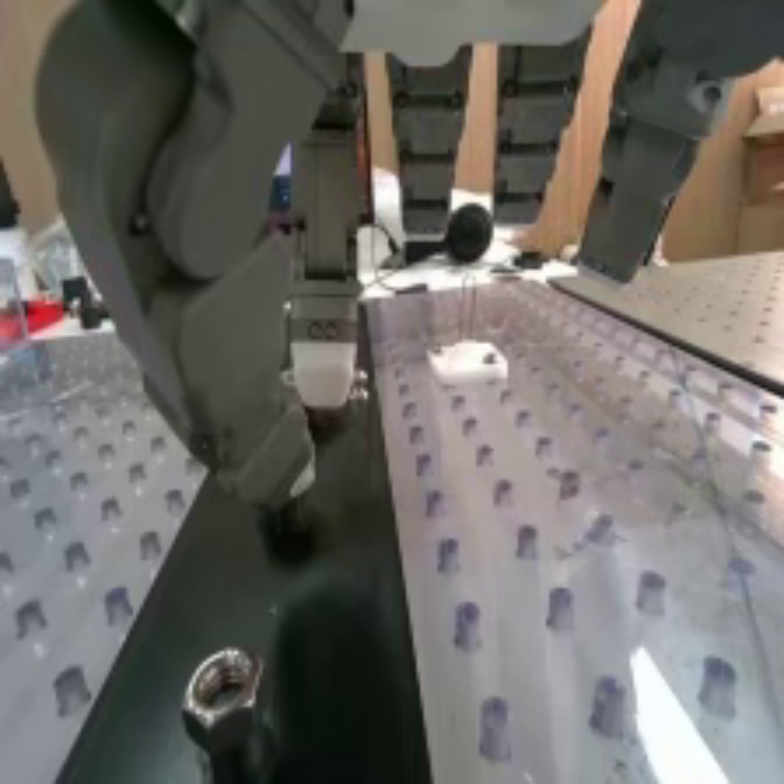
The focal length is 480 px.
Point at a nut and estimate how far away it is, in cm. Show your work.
Position in the image: (222, 698)
Edges: (187, 697), (257, 705)
Size in pixels = √((257 − 187)² + (705 − 697)²) = 70 px
Real size ≈ 1.2 cm
Depth = focal length × real size ÷ size in pixels = 480 × 1.2 ÷ 70 = 8.2 cm
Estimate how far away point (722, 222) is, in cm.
285.1
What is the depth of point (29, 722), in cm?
10.8
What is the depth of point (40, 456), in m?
0.229
